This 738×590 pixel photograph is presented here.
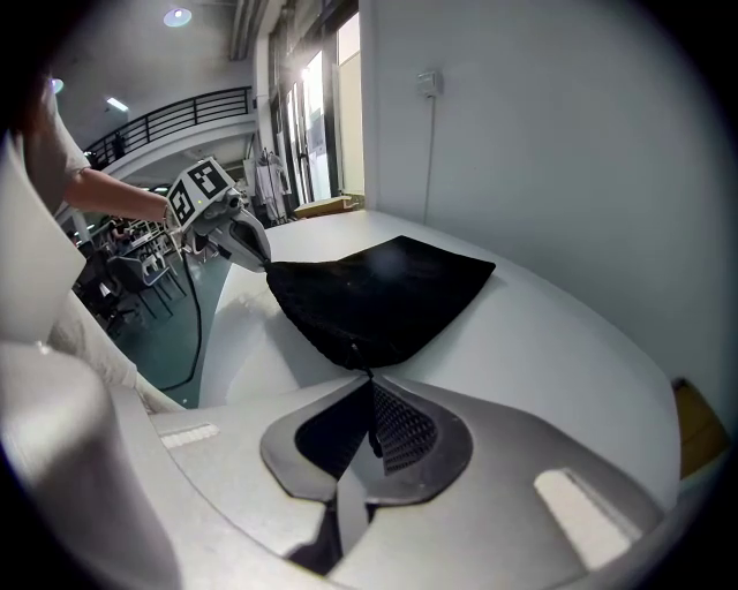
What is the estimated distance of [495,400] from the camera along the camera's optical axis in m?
0.128

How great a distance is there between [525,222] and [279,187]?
378.5 cm

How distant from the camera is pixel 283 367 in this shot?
16.8 centimetres

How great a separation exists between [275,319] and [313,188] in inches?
101.96

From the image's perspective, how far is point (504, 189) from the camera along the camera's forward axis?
0.376 metres

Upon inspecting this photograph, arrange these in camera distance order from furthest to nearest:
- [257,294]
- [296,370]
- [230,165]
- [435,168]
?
[230,165] > [435,168] > [257,294] > [296,370]

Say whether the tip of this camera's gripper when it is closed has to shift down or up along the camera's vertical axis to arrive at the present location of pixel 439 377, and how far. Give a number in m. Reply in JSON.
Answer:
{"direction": "down", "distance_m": 0.034}

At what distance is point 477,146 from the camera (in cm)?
37.5

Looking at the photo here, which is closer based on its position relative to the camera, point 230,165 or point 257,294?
point 257,294

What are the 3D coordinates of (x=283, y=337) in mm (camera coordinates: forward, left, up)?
(201, 108, -59)

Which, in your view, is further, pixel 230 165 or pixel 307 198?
pixel 230 165

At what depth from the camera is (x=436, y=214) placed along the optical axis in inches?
23.67

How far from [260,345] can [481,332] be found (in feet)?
0.917

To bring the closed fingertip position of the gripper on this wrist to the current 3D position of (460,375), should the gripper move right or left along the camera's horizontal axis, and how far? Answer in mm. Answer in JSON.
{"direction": "right", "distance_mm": 100}

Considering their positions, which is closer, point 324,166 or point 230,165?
point 324,166

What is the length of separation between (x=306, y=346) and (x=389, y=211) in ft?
2.554

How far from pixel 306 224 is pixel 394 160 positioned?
466 mm

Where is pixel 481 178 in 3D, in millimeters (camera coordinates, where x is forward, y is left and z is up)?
(414, -338, 337)

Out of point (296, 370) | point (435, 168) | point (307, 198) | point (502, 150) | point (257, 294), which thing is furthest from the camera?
point (307, 198)

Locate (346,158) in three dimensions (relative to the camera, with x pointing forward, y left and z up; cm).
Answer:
(142.7, 21.7, 126.5)

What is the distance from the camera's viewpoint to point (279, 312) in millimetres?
234

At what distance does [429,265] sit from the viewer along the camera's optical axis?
32.3 cm

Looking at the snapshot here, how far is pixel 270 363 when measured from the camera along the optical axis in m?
0.170

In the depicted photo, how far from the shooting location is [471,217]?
0.496 m

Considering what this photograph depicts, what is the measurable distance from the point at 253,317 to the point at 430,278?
29.1 cm

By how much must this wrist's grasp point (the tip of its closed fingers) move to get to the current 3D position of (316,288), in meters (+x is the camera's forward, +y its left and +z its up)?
(0.143, 0.071, 0.055)

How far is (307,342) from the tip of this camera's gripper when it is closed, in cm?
10.8
